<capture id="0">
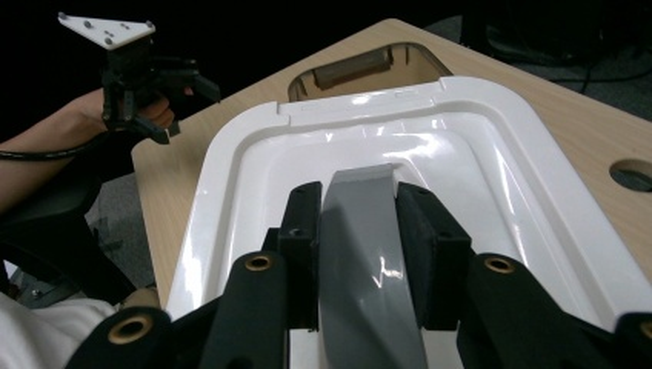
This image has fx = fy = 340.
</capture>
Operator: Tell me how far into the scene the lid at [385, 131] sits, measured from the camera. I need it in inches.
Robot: Estimated at 6.6in.
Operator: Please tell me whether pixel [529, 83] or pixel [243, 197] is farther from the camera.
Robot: Pixel [529, 83] is farther.
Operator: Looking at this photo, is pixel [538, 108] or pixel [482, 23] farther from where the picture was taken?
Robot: That's pixel [482, 23].
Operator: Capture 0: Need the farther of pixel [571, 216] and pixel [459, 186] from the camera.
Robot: Pixel [459, 186] is the farther one.
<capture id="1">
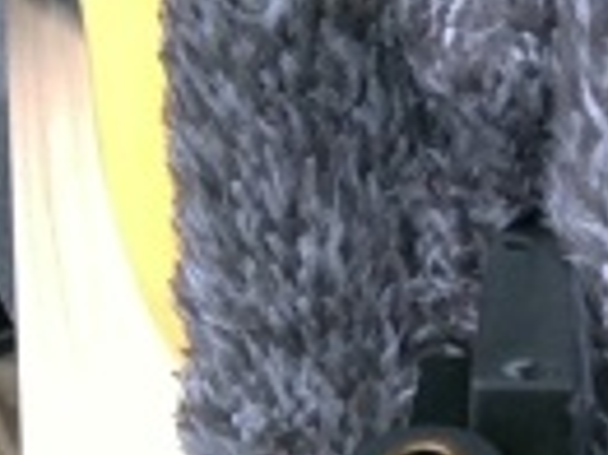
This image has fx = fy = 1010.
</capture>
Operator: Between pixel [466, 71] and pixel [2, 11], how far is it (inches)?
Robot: approx 66.2in
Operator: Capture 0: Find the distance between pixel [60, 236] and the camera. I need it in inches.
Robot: About 20.1in.
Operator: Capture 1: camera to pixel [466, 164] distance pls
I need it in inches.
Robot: Pixel [466, 164] sits about 3.5in away.
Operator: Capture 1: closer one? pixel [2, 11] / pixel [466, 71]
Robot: Pixel [466, 71] is closer to the camera.
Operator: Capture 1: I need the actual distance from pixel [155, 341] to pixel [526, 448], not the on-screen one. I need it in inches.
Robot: Somewhere around 7.5in.
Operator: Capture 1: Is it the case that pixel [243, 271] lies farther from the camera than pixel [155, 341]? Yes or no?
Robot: No
